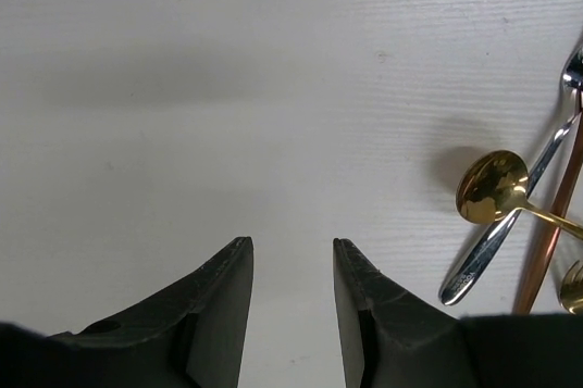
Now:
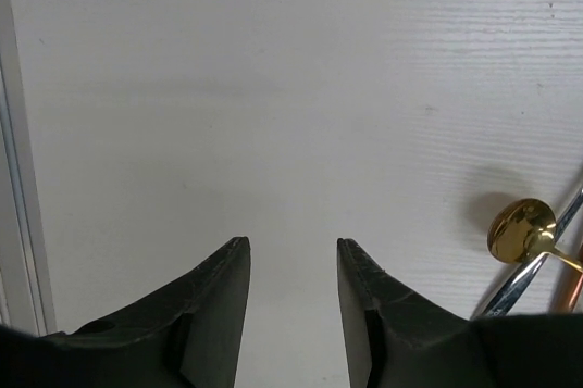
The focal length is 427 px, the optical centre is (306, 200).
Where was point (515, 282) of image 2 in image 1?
[486, 241]
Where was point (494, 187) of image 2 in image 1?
[460, 140]
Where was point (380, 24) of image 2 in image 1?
out of view
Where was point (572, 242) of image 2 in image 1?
[546, 195]
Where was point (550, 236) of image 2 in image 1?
[523, 190]
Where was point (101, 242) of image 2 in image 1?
[23, 239]
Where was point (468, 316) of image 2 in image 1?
[439, 283]
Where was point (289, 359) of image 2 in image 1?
[252, 345]
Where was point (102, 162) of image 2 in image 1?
[8, 145]
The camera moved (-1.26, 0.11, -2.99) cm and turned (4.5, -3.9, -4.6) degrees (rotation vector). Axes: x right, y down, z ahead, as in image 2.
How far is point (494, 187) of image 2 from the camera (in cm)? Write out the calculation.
In image 1: (460, 140)
Lens distortion: small
With the camera's turn undone = (460, 140) rotated by (-4.5, 3.9, 4.6) degrees = (496, 187)
Shift in x = 496 − 494 = 2 px, too small to triangulate
Depth ≈ 24.9 cm
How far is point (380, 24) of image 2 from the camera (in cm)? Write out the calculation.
In image 1: out of view, so can't triangulate
Depth ≈ 23.0 cm
